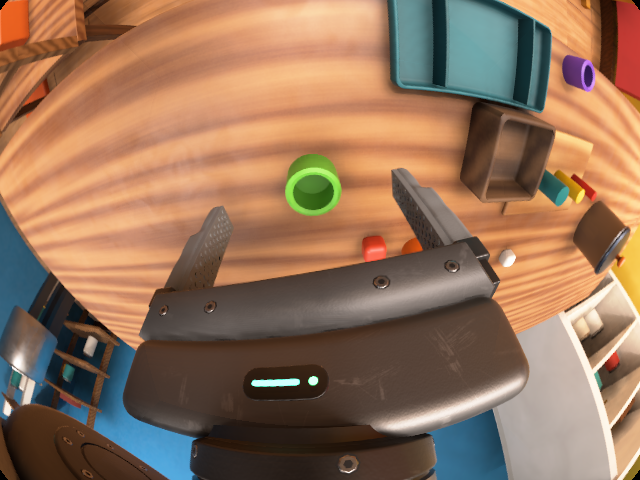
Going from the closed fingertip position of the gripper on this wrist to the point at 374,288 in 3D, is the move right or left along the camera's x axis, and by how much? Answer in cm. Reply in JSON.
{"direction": "right", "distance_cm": 2.2}

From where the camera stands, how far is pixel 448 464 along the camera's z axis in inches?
41.20

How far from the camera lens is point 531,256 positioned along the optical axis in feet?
1.082

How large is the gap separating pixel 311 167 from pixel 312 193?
0.048 meters

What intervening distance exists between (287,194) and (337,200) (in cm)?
4.2

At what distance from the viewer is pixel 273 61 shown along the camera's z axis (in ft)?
0.467

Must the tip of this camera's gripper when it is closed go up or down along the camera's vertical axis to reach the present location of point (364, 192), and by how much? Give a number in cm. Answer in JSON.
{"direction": "up", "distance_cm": 2.0}

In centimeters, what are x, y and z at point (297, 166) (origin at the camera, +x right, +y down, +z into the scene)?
(-1.8, -6.0, 18.6)

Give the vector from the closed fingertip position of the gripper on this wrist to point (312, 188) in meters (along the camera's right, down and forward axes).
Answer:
(0.001, -0.022, 0.070)

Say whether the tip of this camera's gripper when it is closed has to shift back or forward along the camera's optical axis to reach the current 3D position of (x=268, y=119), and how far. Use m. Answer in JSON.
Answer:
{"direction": "forward", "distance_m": 0.024}

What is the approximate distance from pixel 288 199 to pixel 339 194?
42 mm

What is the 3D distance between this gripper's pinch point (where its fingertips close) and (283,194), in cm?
8.0

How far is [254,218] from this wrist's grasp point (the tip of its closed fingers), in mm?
108

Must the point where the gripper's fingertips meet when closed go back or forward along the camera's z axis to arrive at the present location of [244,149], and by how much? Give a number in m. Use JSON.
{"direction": "forward", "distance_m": 0.040}

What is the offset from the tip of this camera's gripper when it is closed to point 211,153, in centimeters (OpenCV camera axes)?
(-8.9, -5.1, 3.8)

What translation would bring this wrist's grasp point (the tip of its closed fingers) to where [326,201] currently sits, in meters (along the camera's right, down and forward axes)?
(0.014, -0.007, 0.055)

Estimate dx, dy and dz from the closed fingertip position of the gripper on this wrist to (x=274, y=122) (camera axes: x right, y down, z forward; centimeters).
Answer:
(-2.9, -7.0, 2.6)

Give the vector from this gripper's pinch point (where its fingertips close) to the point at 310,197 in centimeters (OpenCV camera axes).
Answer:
(0.0, -1.3, 6.8)

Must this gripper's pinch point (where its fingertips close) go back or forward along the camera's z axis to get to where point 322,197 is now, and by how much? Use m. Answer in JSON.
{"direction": "forward", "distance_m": 0.063}

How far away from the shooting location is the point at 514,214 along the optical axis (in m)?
0.250
